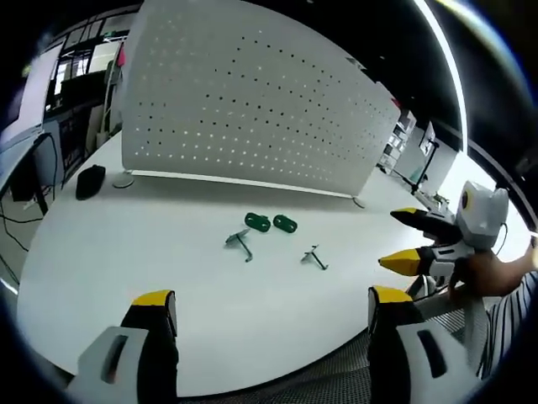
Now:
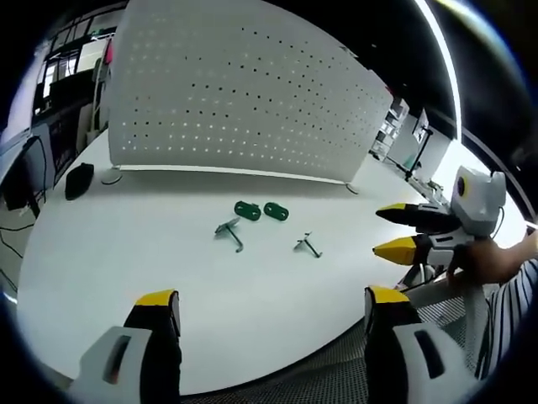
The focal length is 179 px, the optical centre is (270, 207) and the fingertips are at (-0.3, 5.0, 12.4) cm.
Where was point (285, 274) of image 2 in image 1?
[292, 285]
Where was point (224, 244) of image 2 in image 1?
[234, 254]
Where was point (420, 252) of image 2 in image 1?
[424, 264]
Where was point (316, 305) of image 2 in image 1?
[321, 316]
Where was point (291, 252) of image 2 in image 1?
[298, 263]
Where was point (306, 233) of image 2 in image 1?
[313, 246]
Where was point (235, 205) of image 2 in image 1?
[246, 216]
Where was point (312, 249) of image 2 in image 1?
[318, 261]
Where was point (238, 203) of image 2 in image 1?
[248, 214]
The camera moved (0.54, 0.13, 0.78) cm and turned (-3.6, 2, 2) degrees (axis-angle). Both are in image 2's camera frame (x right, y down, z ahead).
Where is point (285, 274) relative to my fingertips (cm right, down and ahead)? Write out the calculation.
Match in image 1: (292, 285)
Lens distortion: small
With the camera's turn undone = (292, 285) rotated by (3.6, -2, -2) degrees = (288, 271)
Shift in x = 288 - 285 = 3 px, too small to triangulate
Depth: about 23.1 cm
Right of the camera: about 2.0 cm
Down from the camera: about 9.1 cm
From the fingertips = (right, down, depth) - fingertips = (2.0, 9.1, 23.1) - (-0.3, 5.0, 12.4) = (2.3, 4.1, 10.7) cm
Is that point where the fingertips would close? no
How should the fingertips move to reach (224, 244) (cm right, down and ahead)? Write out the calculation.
Match in image 1: (234, 254)
Lens distortion: small
With the camera's turn undone = (234, 254) rotated by (3.6, -2, -2) degrees = (229, 244)
Shift in x = 229 - 224 = 5 px, too small to triangulate
Depth: about 23.8 cm
Right of the camera: about -6.3 cm
Down from the camera: about 5.1 cm
From the fingertips = (right, down, depth) - fingertips = (-6.3, 5.1, 23.8) - (-0.3, 5.0, 12.4) = (-6.0, 0.1, 11.4) cm
Is that point where the fingertips would close? no
